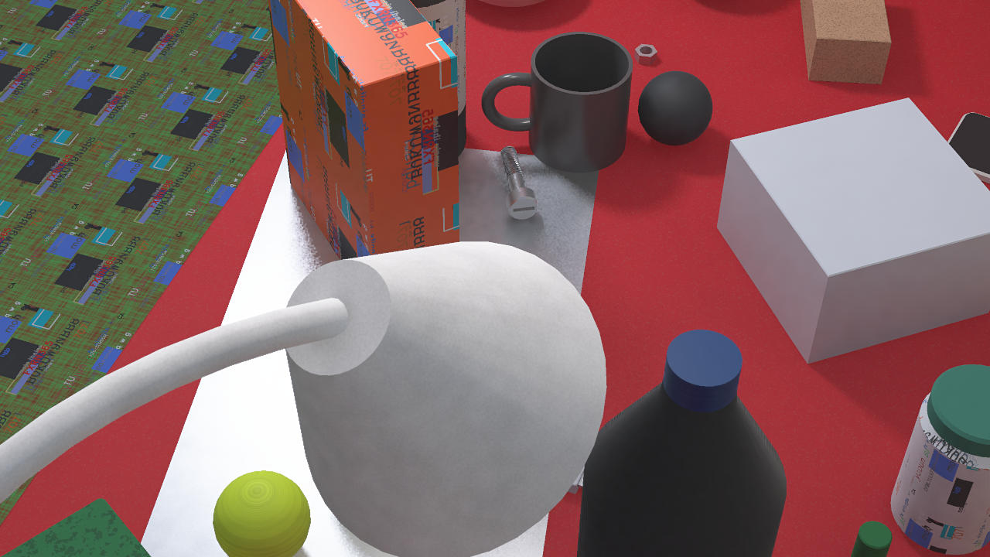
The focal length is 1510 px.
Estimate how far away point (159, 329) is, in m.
1.025
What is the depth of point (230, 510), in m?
0.860
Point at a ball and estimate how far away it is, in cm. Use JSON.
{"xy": [261, 516], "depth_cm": 85.6}
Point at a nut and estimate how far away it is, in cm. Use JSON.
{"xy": [645, 54], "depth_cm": 122.8}
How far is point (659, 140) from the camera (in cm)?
114.5
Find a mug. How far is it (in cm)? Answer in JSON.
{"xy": [568, 115], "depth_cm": 110.1}
